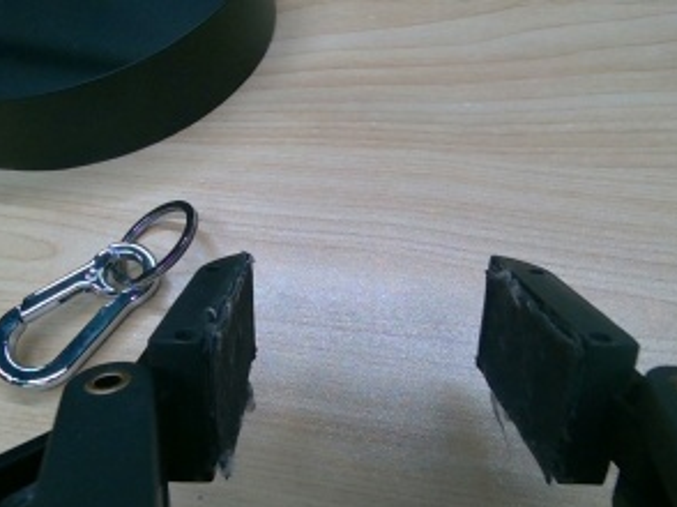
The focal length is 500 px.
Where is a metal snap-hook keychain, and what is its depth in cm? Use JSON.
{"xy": [100, 280], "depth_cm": 13.8}
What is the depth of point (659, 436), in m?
0.061
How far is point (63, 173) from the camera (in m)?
0.170
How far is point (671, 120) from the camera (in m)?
0.158
